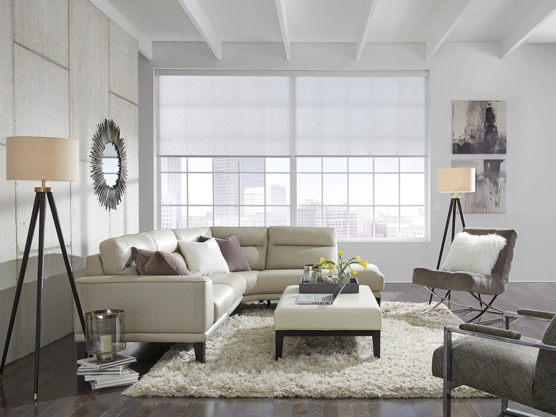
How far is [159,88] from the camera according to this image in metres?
7.23

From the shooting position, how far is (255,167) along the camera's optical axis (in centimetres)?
733

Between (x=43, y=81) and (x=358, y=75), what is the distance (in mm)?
4506

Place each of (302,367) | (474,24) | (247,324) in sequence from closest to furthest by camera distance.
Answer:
(302,367) → (247,324) → (474,24)

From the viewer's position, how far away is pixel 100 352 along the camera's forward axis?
121 inches

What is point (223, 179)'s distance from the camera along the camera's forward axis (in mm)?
7340

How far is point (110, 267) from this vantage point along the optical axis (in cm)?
359

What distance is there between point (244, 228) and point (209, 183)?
1.80 meters

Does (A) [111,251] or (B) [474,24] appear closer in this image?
(A) [111,251]

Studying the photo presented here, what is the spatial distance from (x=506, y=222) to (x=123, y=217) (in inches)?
210

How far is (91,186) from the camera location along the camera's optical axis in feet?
16.3

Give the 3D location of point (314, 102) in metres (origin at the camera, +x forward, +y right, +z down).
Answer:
(7.20, 0.54, -1.56)

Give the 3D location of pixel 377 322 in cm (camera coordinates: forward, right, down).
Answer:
(339, 69, 79)

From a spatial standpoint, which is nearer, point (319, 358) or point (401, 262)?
point (319, 358)

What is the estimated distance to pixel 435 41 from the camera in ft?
21.3

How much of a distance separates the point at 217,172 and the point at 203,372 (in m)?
4.50

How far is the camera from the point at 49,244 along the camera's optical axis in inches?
163

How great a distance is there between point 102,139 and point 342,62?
3.69 meters

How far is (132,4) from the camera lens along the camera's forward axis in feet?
18.5

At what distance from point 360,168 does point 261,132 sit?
1594 mm

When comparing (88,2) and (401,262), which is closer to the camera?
(88,2)

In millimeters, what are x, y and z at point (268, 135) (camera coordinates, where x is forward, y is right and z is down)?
(7199, -142, -1079)

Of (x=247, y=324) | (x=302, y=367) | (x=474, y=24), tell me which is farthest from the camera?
(x=474, y=24)
